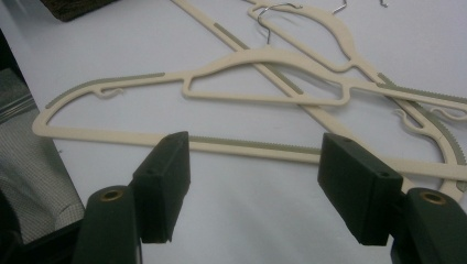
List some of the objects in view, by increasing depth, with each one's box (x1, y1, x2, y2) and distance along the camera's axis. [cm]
beige plastic clothes hanger: [173, 0, 466, 200], 18.1 cm
beige plastic clothes hanger: [246, 0, 467, 197], 19.4 cm
beige plastic clothes hanger: [33, 23, 467, 179], 24.7 cm

